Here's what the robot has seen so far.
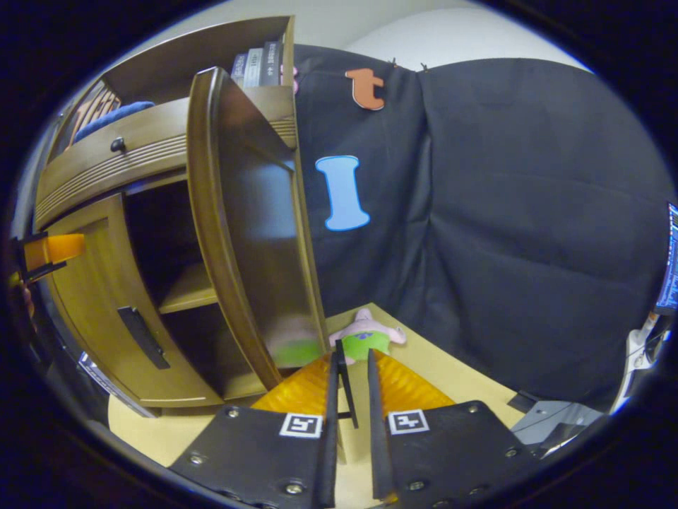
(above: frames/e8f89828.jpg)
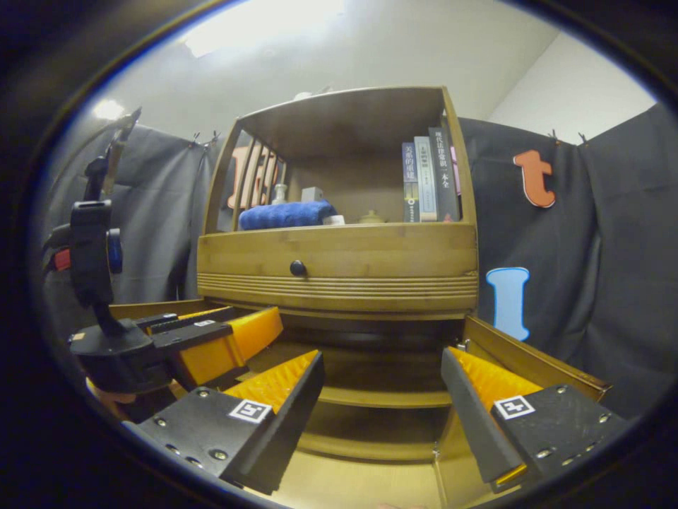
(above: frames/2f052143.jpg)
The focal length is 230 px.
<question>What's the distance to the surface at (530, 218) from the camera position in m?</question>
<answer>0.568 metres</answer>
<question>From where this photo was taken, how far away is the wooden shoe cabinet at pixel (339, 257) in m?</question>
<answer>0.324 metres</answer>
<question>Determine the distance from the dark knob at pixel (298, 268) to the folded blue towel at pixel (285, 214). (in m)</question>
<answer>0.107 metres</answer>
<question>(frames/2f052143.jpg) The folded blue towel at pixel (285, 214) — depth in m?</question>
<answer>0.359 metres</answer>
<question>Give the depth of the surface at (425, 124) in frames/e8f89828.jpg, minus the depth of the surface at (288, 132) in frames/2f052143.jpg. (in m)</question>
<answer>0.239 metres</answer>
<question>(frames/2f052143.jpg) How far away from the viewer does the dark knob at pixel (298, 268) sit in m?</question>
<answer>0.323 metres</answer>
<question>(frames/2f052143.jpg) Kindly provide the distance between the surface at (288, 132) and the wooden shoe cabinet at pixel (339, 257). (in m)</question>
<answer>0.513 metres</answer>
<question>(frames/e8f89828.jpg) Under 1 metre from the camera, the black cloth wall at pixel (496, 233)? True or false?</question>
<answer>true</answer>
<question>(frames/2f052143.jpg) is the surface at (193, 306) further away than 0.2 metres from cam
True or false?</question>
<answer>true</answer>
